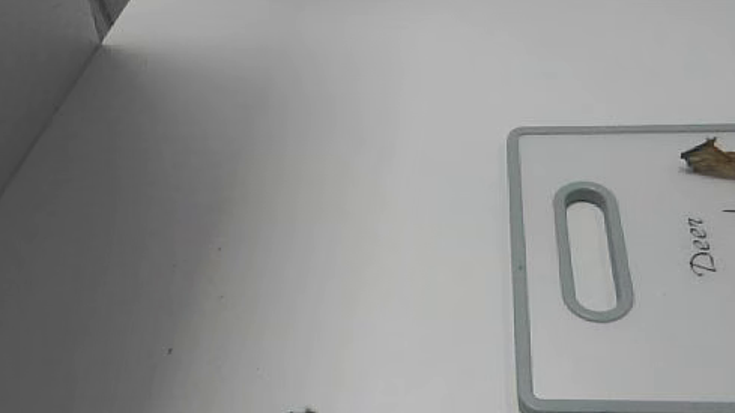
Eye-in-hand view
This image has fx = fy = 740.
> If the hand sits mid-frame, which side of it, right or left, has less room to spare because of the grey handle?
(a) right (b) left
(a) right
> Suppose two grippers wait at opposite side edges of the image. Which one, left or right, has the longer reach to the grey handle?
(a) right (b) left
(b) left
